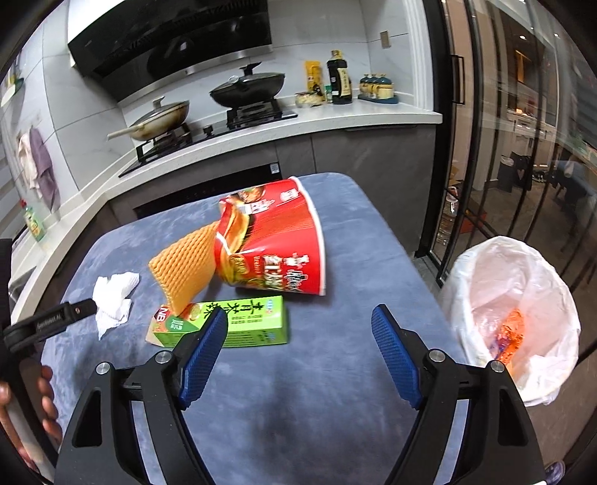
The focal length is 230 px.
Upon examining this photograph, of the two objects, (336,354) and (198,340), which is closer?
(198,340)

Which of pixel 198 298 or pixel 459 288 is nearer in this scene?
pixel 459 288

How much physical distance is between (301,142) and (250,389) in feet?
2.290

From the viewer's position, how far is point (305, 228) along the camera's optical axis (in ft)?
0.705

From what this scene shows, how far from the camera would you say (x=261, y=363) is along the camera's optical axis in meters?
0.200

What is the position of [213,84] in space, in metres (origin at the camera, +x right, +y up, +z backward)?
(-0.449, 0.860, -0.909)

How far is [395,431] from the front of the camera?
13.4 centimetres

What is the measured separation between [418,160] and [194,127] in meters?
1.111

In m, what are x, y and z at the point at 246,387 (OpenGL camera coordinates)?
(-0.049, -0.125, -0.182)

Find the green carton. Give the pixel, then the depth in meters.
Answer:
(238, 321), 0.205 meters

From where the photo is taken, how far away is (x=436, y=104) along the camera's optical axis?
65.6 cm

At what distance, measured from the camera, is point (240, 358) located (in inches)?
8.06

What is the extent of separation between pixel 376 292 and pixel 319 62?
1.204m

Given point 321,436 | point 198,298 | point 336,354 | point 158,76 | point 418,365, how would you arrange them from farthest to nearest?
point 158,76, point 198,298, point 336,354, point 321,436, point 418,365

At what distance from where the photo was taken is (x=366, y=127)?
2.202ft

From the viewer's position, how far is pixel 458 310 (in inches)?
7.90

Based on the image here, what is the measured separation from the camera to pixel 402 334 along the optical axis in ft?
0.277

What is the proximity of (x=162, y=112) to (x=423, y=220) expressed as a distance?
1254mm
